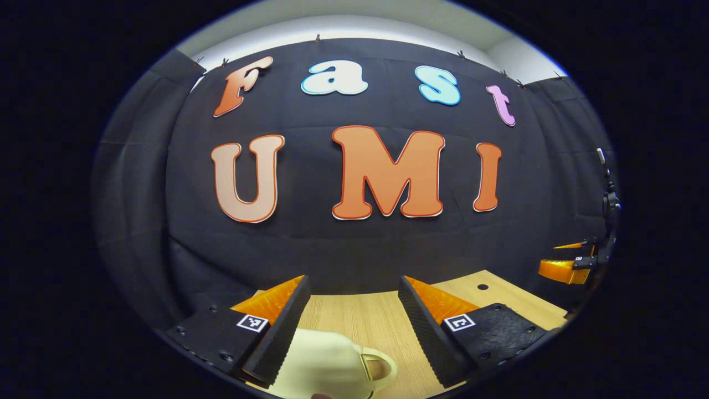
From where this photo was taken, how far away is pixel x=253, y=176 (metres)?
0.365 metres.

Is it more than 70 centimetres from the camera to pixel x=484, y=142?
No.

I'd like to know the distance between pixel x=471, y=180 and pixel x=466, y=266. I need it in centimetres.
33.1 centimetres.

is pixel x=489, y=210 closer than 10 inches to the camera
No.

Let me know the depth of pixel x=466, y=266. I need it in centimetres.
48.3 centimetres.

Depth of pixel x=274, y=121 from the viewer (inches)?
13.5 inches.

